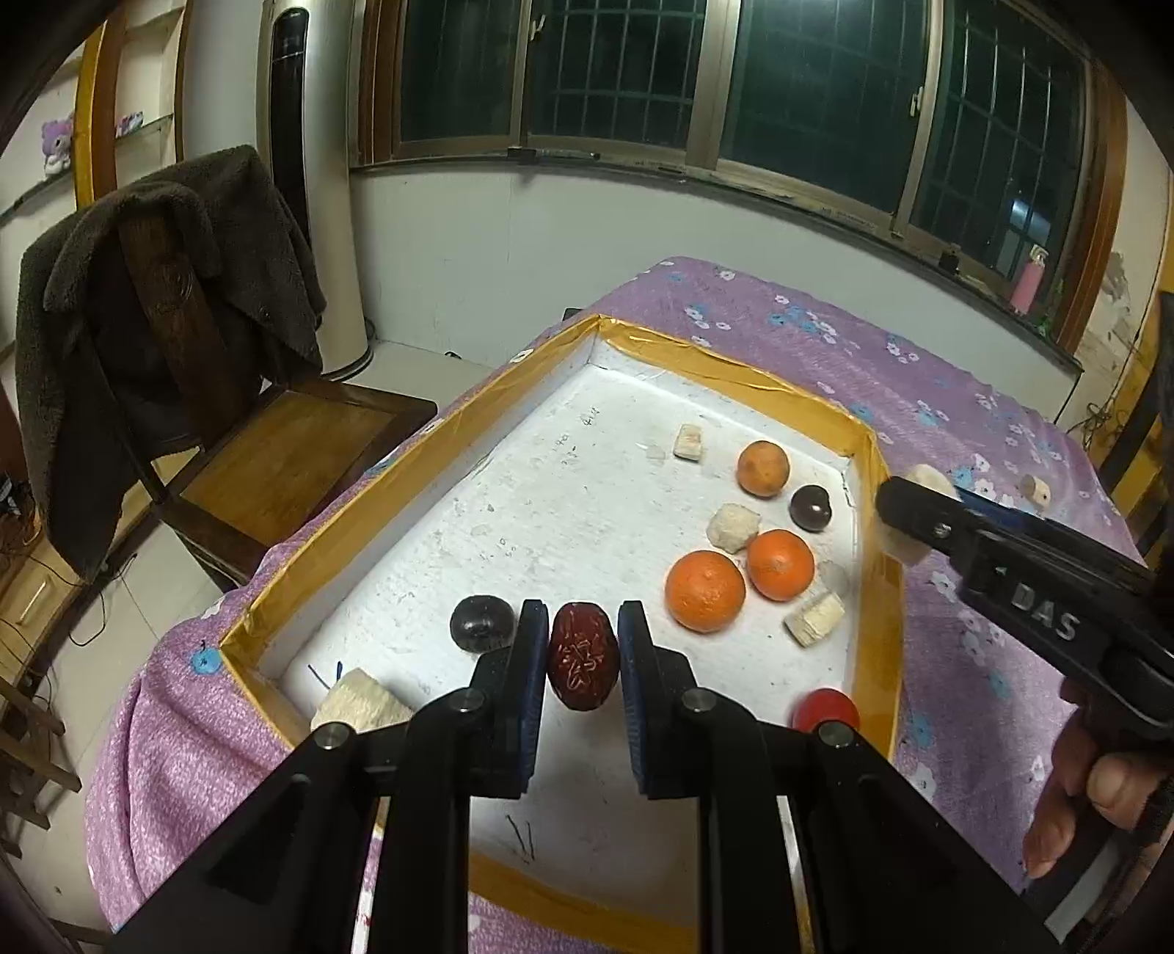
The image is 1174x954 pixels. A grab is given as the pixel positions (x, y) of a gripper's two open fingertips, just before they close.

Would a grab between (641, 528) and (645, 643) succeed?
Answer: No

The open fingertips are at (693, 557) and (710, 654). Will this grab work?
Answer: Yes

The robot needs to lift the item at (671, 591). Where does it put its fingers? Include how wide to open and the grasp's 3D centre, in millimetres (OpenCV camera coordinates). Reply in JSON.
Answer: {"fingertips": [[644, 569], [751, 638]], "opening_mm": 57, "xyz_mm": [50, 47, 188]}

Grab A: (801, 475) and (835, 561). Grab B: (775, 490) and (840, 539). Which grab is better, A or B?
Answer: A

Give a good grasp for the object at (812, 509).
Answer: [[785, 535], [831, 498]]

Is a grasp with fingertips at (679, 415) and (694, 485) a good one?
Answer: Yes

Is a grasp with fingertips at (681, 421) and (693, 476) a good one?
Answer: Yes

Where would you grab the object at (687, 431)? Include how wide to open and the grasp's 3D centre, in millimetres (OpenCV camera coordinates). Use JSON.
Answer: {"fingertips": [[657, 440], [713, 454]], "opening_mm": 36, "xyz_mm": [62, -30, 267]}

